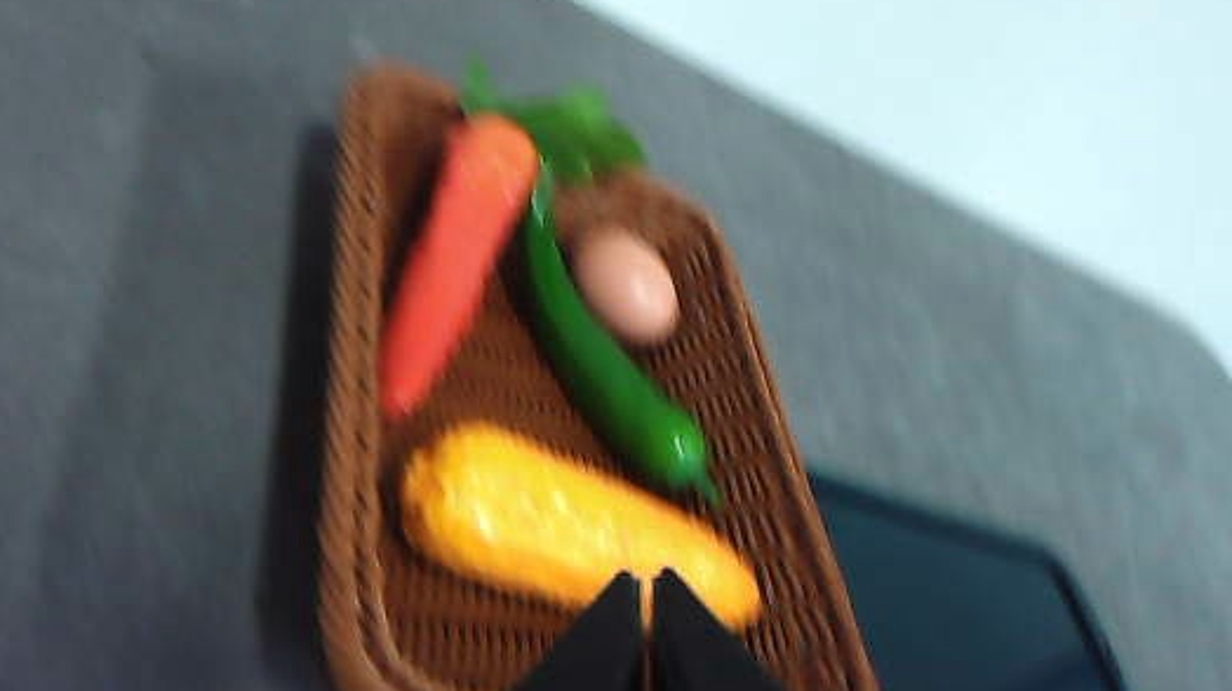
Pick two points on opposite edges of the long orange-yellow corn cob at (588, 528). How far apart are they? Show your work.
Actual size ≈ 4.5 cm
Endpoints: (558, 604), (608, 478)
Apparent size = √((608 − 558)² + (604 − 478)²) = 136 px
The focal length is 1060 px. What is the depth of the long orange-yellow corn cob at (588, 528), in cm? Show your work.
Depth = focal length × actual size ÷ apparent size = 1060 × 4.5 ÷ 136 = 35.1 cm
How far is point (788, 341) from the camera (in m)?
0.628
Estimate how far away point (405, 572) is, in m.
0.351
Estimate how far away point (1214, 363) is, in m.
1.144
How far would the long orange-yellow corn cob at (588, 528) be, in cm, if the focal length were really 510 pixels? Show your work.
Depth = focal length × actual size ÷ apparent size = 510 × 4.5 ÷ 136 = 16.9 cm
